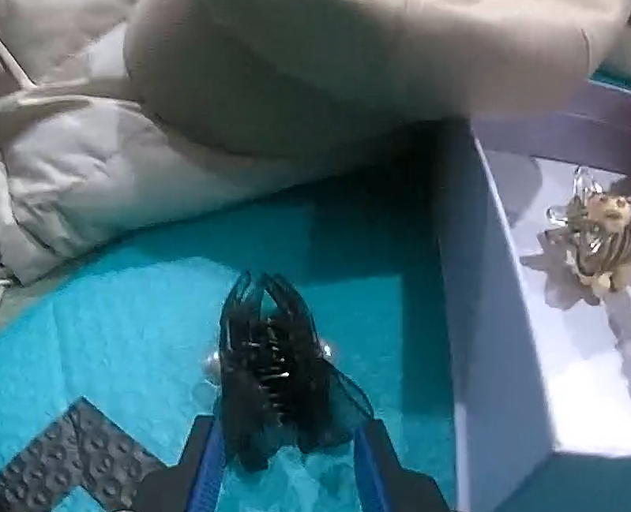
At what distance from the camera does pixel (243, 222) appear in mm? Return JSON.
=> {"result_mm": 220}
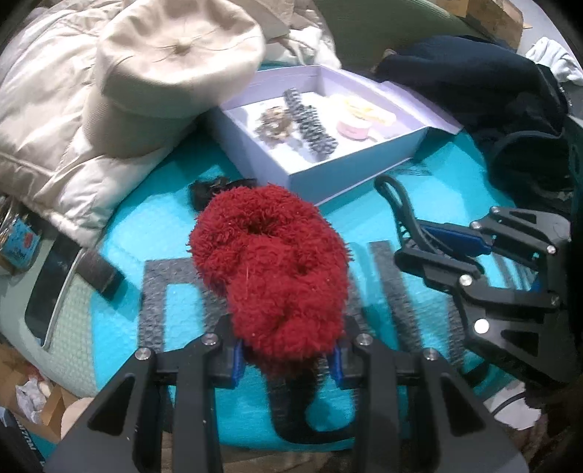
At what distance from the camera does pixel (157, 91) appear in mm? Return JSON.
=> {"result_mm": 136}
